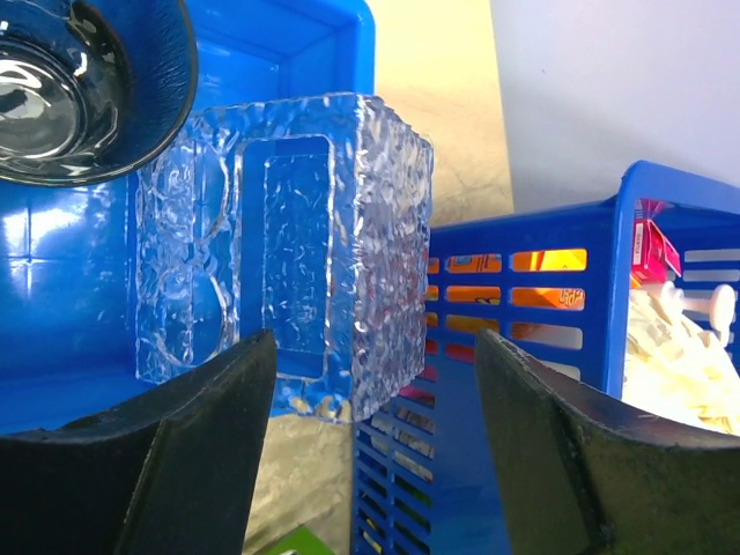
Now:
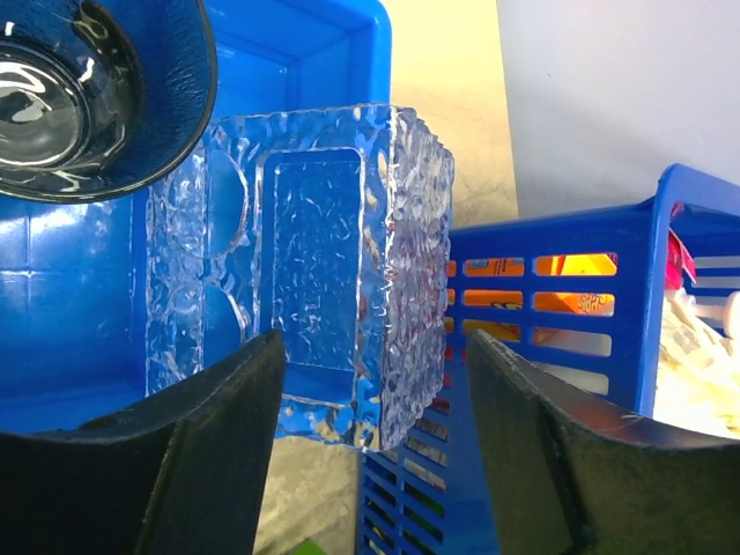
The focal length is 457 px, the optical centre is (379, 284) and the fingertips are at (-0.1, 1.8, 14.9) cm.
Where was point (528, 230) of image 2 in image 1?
[507, 227]
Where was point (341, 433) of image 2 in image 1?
[313, 406]
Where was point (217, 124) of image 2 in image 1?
[200, 115]
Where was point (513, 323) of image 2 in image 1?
[493, 318]
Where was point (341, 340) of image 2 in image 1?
[322, 323]
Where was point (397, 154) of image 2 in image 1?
[365, 140]
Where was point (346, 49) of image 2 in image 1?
[332, 45]
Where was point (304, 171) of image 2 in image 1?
[292, 164]
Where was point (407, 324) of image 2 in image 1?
[378, 303]
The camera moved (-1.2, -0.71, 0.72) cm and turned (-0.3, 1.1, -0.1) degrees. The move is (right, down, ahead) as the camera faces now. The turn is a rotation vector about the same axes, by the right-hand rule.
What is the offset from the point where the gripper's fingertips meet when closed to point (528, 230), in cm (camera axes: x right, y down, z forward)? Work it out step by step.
Match in image 1: (507, 227)
Lens distortion: small
Without the rotation = (507, 227) rotated by (0.3, -1.1, 0.1) degrees = (498, 225)
Parallax in x = 498 - 528 = -30 px
Pixels from centre = 498 - 379 = 119 px
Depth = (focal length × move right - pixels from centre × move ahead) / parallax = (457 × (-1.2) - 119 × 0.72) / (-30) = (-548.4 - 85.68) / (-30) = -634.08 / (-30) = 21.1 cm
Right of the camera = (x - centre x) × depth / focal length = (528 - 379) × 21.1 / 457 = 6.9 cm
Down from the camera = (y - centre y) × depth / focal length = (230 - 284) × 21.1 / 457 = -2.5 cm
Offset = (right, down, depth) - fingertips = (6.9, -2.5, 21.1) - (-0.1, 1.8, 14.9) = (7.0, -4.3, 6.2) cm
Between the fingers? no
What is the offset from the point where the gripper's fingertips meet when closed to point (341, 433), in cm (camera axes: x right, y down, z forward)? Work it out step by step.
Match in image 1: (313, 406)
Lens distortion: small
Without the rotation = (313, 406) rotated by (0.3, -1.1, 0.1) degrees = (304, 404)
Parallax in x = 304 - 341 = -37 px
Pixels from centre = 304 - 379 = -75 px
Depth = (focal length × move right - pixels from centre × move ahead) / parallax = (457 × (-1.2) - (-75) × 0.72) / (-37) = (-548.4 - (-54)) / (-37) = -494.4 / (-37) = 13.4 cm
Right of the camera = (x - centre x) × depth / focal length = (341 - 379) × 13.4 / 457 = -1.1 cm
Down from the camera = (y - centre y) × depth / focal length = (433 - 284) × 13.4 / 457 = 4.4 cm
Offset = (right, down, depth) - fingertips = (-1.1, 4.4, 13.4) - (-0.1, 1.8, 14.9) = (-1.0, 2.6, -1.5) cm
Between the fingers? maybe
